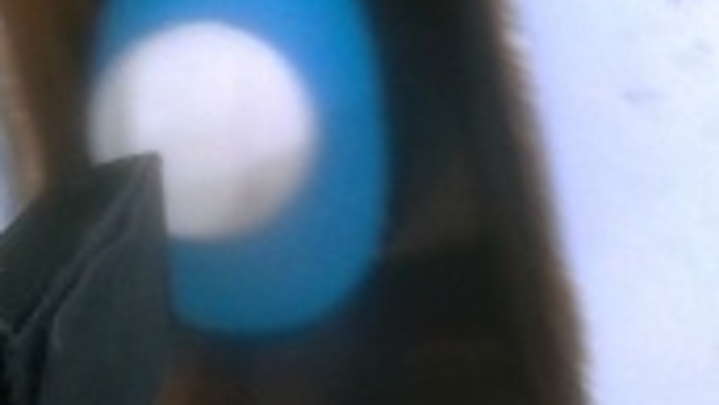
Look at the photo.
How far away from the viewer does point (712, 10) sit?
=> 32.1 centimetres
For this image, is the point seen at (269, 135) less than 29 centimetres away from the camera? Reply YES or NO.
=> YES
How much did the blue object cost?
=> Can't tell from a photo.
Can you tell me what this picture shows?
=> A blurry close-up shows a round white object on a blue, rounded piece against a dark background, with a dark gripper finger at the left and a bright white area at the right.
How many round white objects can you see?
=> There is one round white object.
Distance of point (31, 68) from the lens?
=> 18.2 centimetres
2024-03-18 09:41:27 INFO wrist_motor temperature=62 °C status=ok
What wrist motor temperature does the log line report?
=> The log line reports a wrist motor temperature of 62 °C.
